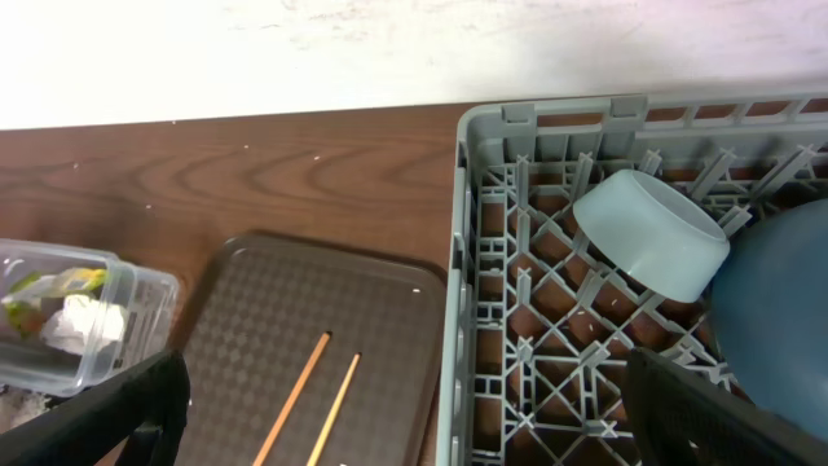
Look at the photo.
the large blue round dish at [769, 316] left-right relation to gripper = right
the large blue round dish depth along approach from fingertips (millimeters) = 161
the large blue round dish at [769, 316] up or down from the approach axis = down
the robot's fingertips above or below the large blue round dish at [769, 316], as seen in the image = below
